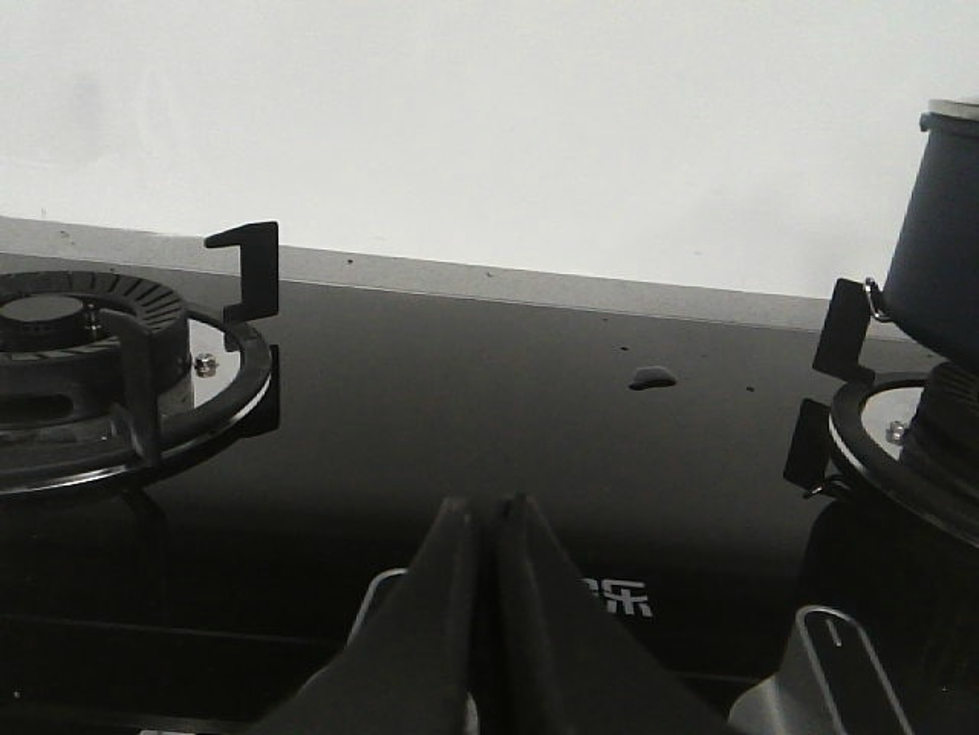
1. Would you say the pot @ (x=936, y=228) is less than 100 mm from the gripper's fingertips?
No.
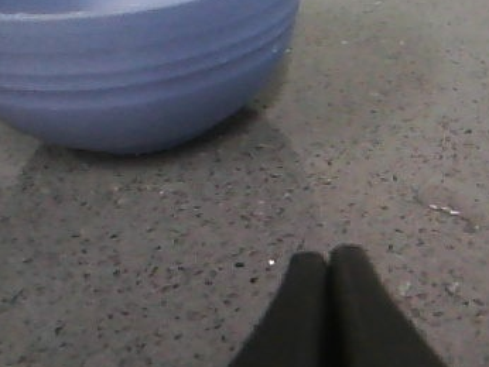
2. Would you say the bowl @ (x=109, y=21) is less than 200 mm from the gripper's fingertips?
Yes.
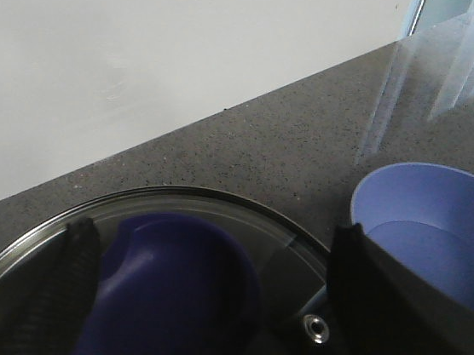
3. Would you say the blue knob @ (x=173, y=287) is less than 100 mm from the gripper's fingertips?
Yes.
